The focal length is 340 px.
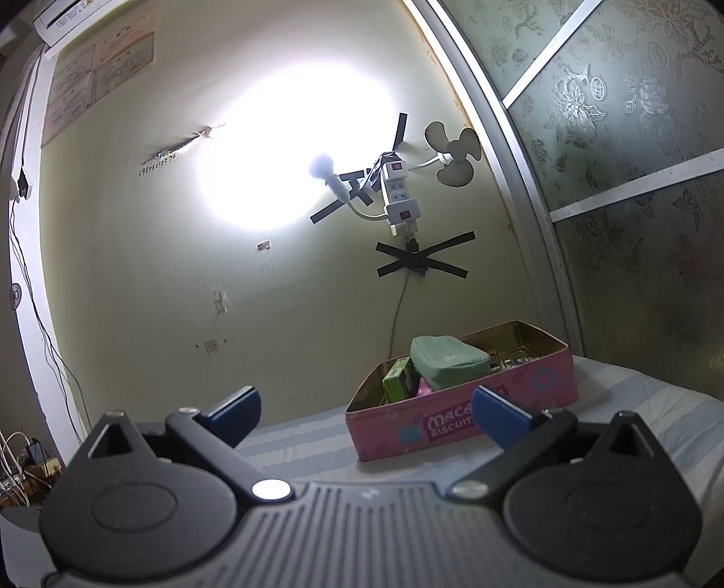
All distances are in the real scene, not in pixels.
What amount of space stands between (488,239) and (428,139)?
27.0 cm

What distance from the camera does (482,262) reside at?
0.697 metres

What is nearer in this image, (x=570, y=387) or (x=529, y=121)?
(x=570, y=387)

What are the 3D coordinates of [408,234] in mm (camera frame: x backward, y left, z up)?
(-666, -78, 162)

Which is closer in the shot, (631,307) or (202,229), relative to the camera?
(631,307)

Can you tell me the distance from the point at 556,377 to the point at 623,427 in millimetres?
326

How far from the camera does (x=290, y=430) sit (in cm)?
62.1

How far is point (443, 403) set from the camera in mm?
378

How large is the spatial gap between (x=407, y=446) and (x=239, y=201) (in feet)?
1.929

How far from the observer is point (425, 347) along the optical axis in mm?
558

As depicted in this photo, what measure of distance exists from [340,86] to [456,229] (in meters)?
0.432

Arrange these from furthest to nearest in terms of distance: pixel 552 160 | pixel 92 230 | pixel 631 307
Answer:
pixel 92 230 → pixel 552 160 → pixel 631 307

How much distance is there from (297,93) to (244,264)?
420 mm

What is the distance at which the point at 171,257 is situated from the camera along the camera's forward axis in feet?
2.182

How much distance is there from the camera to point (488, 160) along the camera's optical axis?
26.40 inches

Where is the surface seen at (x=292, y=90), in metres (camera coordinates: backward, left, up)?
(-0.653, 0.181, 0.525)

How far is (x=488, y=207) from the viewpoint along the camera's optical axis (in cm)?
69.0

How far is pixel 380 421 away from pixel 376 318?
324 mm

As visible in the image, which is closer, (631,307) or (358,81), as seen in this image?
(631,307)

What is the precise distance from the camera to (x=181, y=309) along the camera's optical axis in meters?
0.674

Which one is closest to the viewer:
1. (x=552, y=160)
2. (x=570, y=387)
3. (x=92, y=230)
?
(x=570, y=387)

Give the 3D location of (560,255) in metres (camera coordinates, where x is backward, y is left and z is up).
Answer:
(-0.618, -0.396, 0.123)

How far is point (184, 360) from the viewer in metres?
0.681
